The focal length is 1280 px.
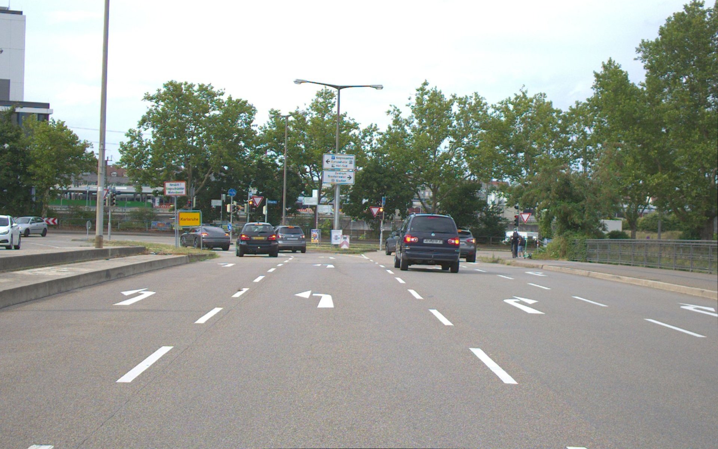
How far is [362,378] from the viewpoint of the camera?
11434mm

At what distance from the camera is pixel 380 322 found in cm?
1728

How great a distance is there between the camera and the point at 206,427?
8.79 meters

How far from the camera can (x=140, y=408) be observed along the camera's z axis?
378 inches

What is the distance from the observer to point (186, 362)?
12300 mm

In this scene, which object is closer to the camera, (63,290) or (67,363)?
(67,363)

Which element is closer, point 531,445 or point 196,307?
point 531,445

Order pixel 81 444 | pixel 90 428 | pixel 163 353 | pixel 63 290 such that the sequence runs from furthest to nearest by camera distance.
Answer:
pixel 63 290, pixel 163 353, pixel 90 428, pixel 81 444

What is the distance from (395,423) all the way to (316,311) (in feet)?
32.8

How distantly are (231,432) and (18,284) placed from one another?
12.3 metres

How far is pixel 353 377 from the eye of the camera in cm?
1145

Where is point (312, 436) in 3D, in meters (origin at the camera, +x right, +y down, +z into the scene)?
(-0.29, 1.43, 8.55)

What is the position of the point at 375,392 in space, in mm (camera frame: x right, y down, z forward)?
(155, 1414, 10574)

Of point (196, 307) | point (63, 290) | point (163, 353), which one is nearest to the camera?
point (163, 353)

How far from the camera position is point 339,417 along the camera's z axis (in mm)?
9202

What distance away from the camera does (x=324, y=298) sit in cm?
2206

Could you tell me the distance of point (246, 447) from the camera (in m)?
8.13

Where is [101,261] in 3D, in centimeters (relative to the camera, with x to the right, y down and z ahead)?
(-583, 94, 2924)

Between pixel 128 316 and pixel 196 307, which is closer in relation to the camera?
pixel 128 316

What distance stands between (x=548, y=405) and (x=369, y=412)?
63.2 inches

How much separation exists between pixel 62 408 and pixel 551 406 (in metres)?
3.76

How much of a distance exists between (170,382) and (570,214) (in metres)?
58.1

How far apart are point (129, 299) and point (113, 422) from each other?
1220 centimetres
